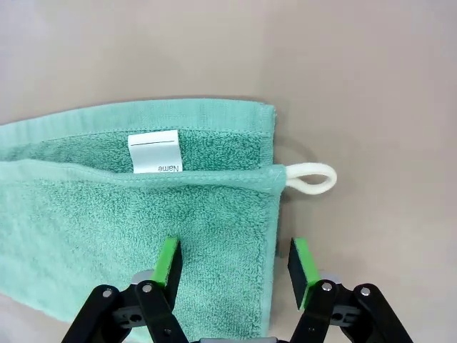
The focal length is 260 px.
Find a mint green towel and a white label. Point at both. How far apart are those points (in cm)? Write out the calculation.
Mint green towel: pixel (86, 223), depth ≈ 15.8 cm
White label: pixel (154, 150), depth ≈ 13.8 cm
Offset across the image ≈ 7.3 cm
Depth offset = 15.8 - 13.8 = 2.0 cm
Distance = √(offset across the image² + depth offset²) = √(7.3² + 2.0²) = 7.6 cm
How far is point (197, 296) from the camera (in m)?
0.148
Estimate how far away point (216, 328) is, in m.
0.152
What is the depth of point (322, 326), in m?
0.073
